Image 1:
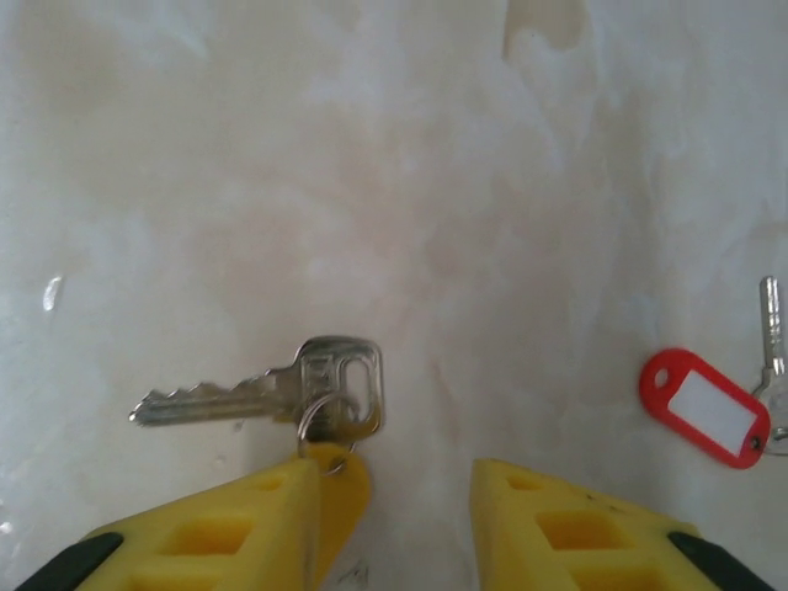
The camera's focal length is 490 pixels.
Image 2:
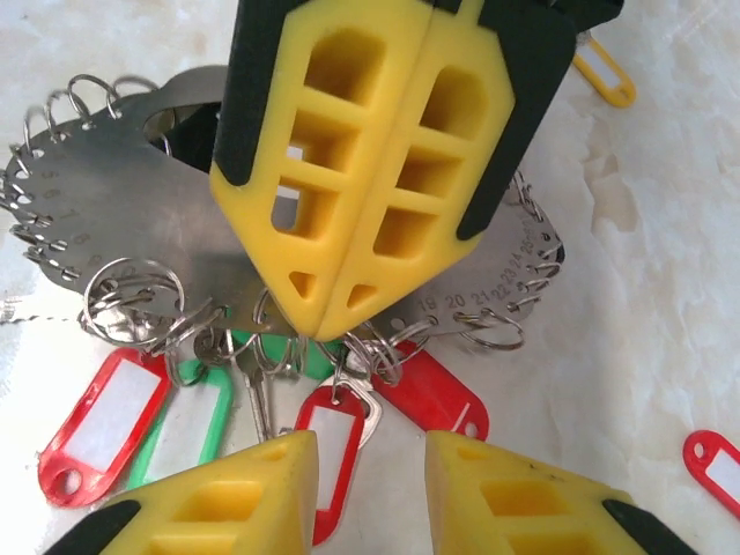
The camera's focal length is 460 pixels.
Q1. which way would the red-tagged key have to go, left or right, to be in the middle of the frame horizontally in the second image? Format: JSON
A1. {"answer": "right"}

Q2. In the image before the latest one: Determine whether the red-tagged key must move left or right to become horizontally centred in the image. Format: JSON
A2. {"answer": "left"}

